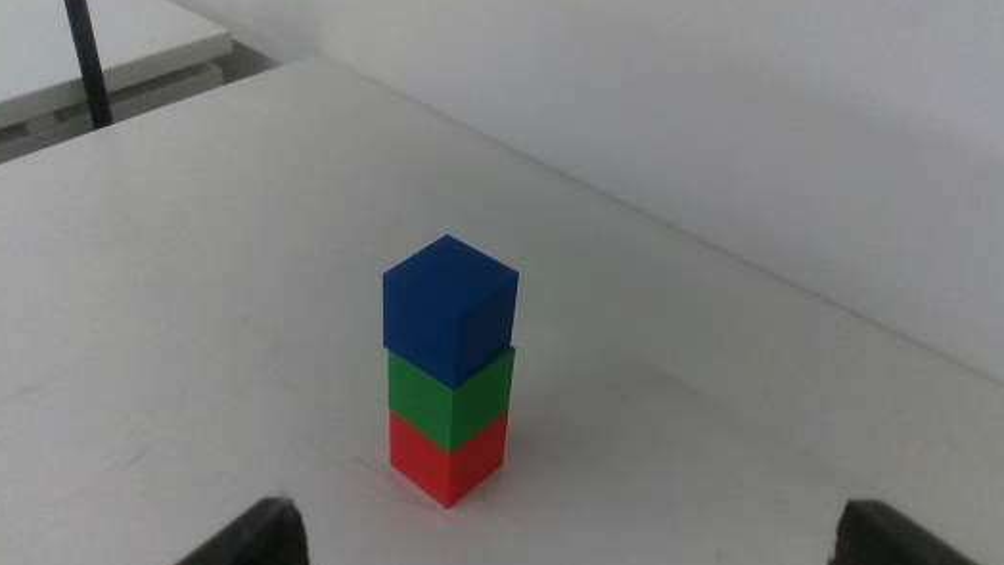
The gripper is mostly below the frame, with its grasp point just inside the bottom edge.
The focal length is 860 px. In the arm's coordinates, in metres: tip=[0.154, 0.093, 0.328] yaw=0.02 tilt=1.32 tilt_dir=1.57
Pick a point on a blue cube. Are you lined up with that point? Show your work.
Blue cube: pixel (449, 288)
Where the gripper would land, going straight down: below the image
Offset right in the image ≈ -0.033 m
Offset up in the image ≈ 0.289 m
Image right, in the arm's axes = (cos(yaw), sin(yaw)) = (cos(0.02), sin(0.02)) = (1.000, 0.020)
Image up, in the arm's axes = (-sin(yaw), cos(yaw)) = (-0.020, 1.000)
Move = offset right * image right + offset up * image up = -0.033 * (1.000, 0.020) + 0.289 * (-0.020, 1.000) = (-0.039, 0.288) m
Target = tip + move = (0.154, 0.093) + (-0.039, 0.288) = (0.115, 0.381) m
Distance to move = sqrt((-0.039)^2 + 0.288^2) = 0.291 m
Lined up (within 0.02 m)? 0.291 >= 0.02, so no
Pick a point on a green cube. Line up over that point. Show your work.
Green cube: pixel (449, 412)
Where the gripper would land, going straight down: below the image
Offset right in the image ≈ -0.028 m
Offset up in the image ≈ 0.281 m
Image right, in the arm's axes = (cos(yaw), sin(yaw)) = (cos(0.02), sin(0.02)) = (1.000, 0.020)
Image up, in the arm's axes = (-sin(yaw), cos(yaw)) = (-0.020, 1.000)
Move = offset right * image right + offset up * image up = -0.028 * (1.000, 0.020) + 0.281 * (-0.020, 1.000) = (-0.034, 0.280) m
Target = tip + move = (0.154, 0.093) + (-0.034, 0.280) = (0.120, 0.373) m
Distance to move = sqrt((-0.034)^2 + 0.280^2) = 0.282 m
Lined up before moving (within 0.02 m)? 0.282 >= 0.02, so no
